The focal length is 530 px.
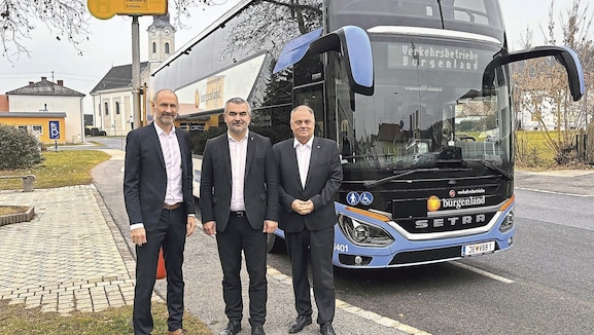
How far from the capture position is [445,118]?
5.60 m

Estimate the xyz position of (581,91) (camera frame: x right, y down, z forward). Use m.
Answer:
(3.25, -0.86, 5.99)

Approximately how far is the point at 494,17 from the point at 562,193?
11862 millimetres

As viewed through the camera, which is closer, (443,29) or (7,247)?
(443,29)

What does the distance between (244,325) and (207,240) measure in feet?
13.5

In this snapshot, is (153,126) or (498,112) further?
(498,112)

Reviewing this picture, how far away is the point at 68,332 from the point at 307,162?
7.91 feet

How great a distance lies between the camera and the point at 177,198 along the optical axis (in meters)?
3.95

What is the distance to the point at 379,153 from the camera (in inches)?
211

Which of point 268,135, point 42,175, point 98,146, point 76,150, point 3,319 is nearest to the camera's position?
point 3,319

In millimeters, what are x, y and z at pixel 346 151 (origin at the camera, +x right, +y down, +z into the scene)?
(504, -162, 5360)

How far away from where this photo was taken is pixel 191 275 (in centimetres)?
640

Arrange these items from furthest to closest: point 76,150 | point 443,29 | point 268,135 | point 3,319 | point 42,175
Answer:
point 76,150
point 42,175
point 268,135
point 443,29
point 3,319

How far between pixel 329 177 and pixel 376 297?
2019 mm

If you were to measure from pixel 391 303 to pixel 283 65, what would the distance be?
3184mm

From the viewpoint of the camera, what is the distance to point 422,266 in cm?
702

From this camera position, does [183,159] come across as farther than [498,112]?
No

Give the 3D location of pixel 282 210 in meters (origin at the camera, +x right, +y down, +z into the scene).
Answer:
(-0.12, 0.35, 4.35)

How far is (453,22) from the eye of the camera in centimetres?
577

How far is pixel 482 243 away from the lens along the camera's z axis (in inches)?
230

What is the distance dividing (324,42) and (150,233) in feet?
8.45

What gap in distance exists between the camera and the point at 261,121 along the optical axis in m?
7.40

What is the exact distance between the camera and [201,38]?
1095cm
